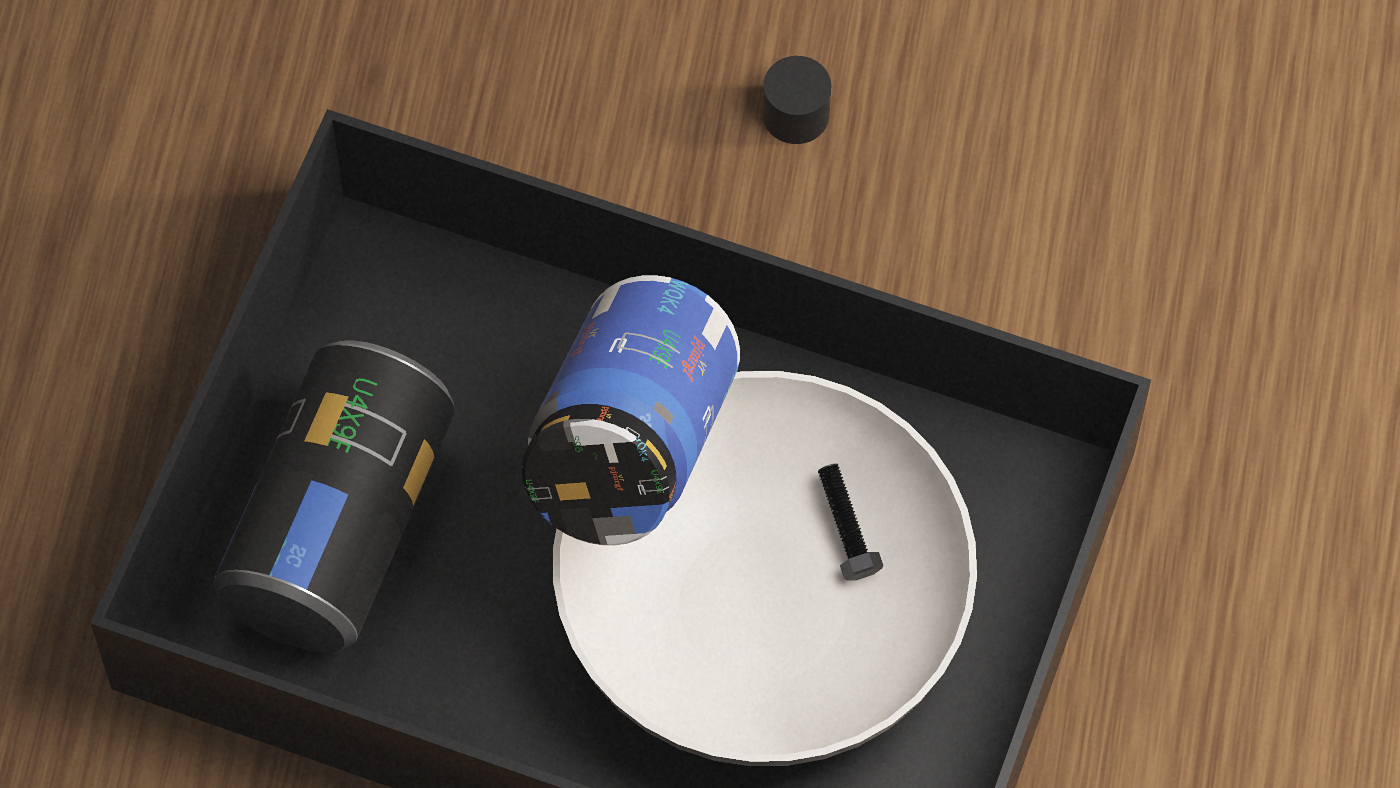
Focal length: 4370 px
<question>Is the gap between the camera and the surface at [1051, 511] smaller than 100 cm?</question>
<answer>No.</answer>
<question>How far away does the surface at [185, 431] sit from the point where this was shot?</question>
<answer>185 cm.</answer>
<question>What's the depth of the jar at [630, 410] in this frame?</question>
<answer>177 cm.</answer>
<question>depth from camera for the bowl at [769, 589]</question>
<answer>190 cm.</answer>
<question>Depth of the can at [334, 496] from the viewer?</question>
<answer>185 cm.</answer>
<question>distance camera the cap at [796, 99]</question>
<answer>198 cm.</answer>
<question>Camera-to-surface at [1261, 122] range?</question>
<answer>200 cm.</answer>
